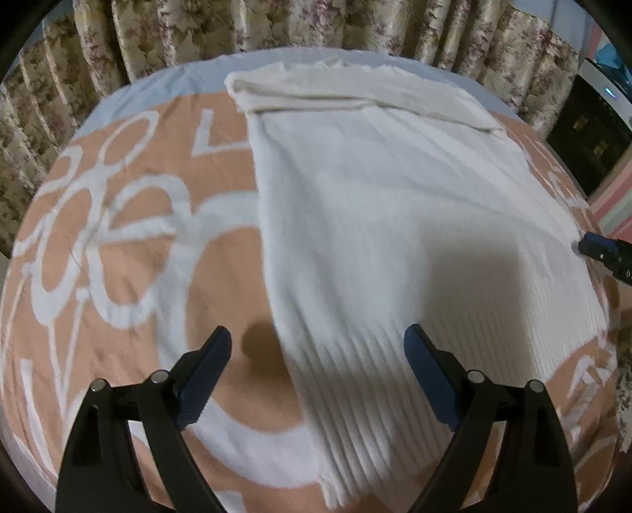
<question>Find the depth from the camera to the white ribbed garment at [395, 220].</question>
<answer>around 16.6cm</answer>
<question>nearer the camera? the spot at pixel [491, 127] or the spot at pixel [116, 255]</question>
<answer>the spot at pixel [116, 255]</answer>
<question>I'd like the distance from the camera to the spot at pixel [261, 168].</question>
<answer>around 17.6cm</answer>
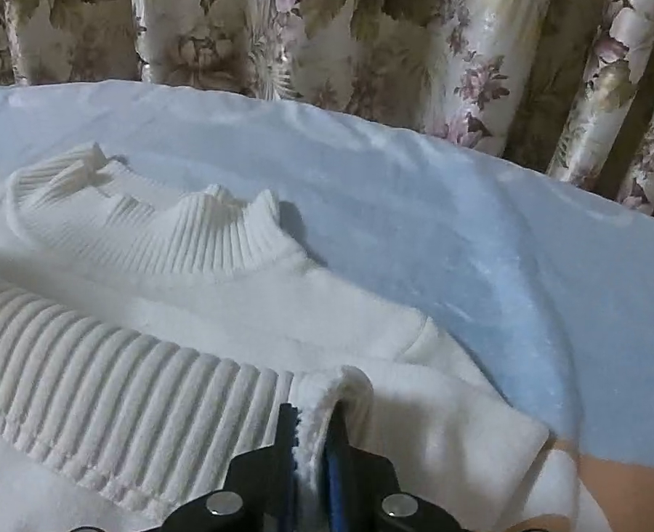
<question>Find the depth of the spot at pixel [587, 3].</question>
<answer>around 36.5cm</answer>
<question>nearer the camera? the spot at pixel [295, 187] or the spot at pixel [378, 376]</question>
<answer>the spot at pixel [378, 376]</answer>
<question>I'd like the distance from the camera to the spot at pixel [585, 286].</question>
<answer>around 22.2cm</answer>
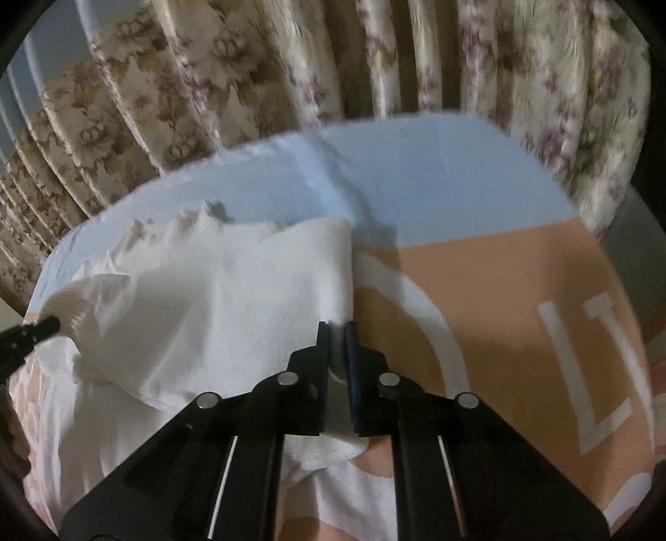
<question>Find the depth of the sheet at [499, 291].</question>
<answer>around 13.8cm</answer>
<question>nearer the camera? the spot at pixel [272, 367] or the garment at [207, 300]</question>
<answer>the spot at pixel [272, 367]</answer>
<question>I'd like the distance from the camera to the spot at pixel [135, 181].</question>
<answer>around 55.9cm</answer>
